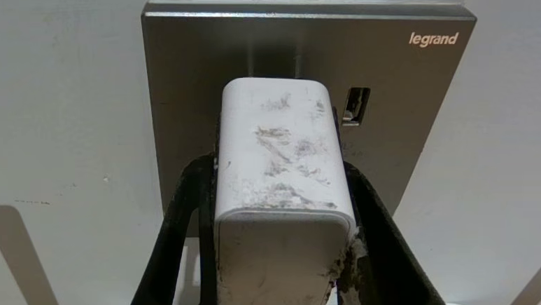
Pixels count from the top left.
<question>how far away is the surface at (x=396, y=118) from the camera in this shot</question>
<answer>~5.7 in</answer>
<question>Distance, the wall socket near (x=413, y=93) to the surface at (x=62, y=67)?</question>
<answer>~4.1 in</answer>
<question>Distance of the adapter near (x=280, y=164) relative to the surface at (x=153, y=31)?</question>
<answer>~1.9 in</answer>
<question>how much farther is the wall socket near (x=413, y=93) compared to the adapter near (x=280, y=164)</question>
<answer>~1.4 in</answer>
